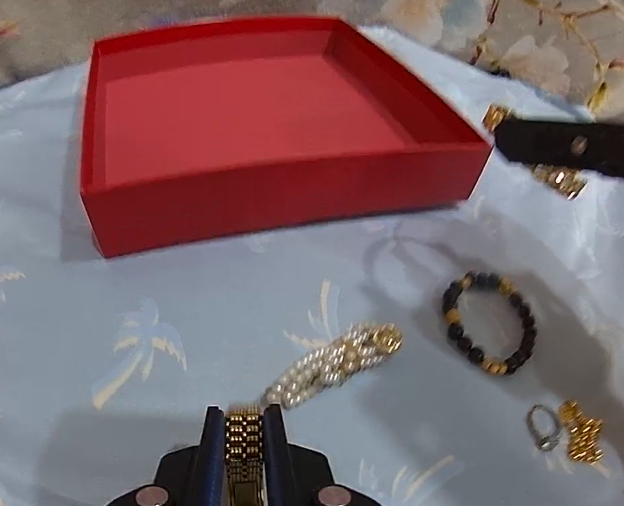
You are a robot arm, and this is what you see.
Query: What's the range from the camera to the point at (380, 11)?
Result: approximately 15.8 inches
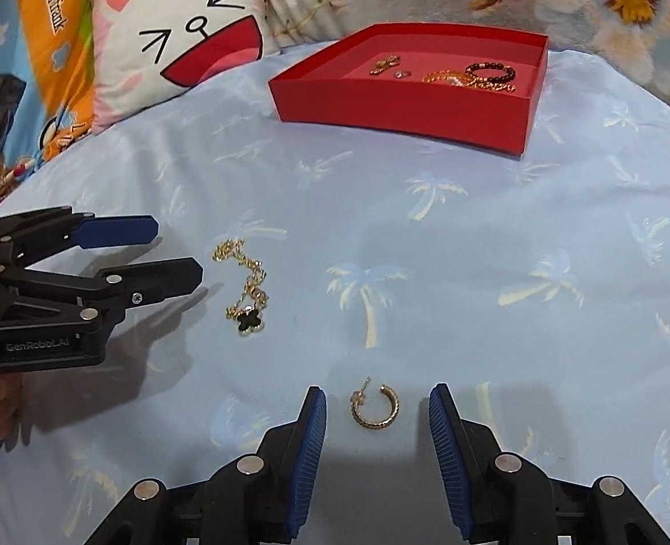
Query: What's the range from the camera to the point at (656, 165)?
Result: approximately 8.1 inches
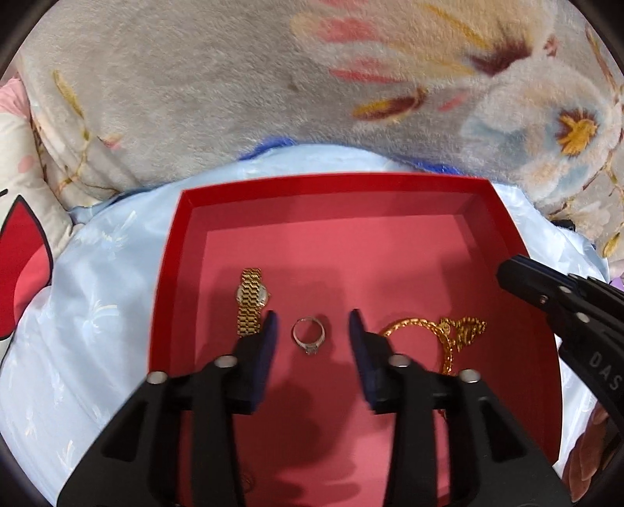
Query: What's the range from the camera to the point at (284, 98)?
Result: approximately 5.9 inches
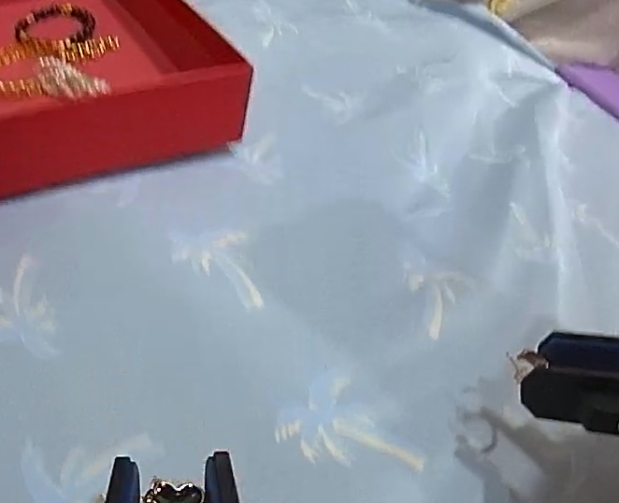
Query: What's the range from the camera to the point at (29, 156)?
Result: approximately 9.4 inches
